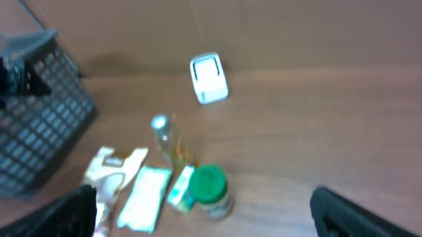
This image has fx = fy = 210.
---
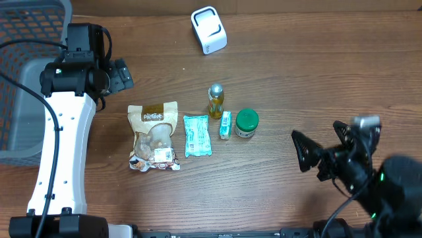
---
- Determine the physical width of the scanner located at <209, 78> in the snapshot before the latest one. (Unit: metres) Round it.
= 0.09
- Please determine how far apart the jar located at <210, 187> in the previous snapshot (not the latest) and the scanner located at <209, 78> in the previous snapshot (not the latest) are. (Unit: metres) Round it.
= 0.34
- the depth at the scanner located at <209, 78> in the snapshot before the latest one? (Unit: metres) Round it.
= 0.60
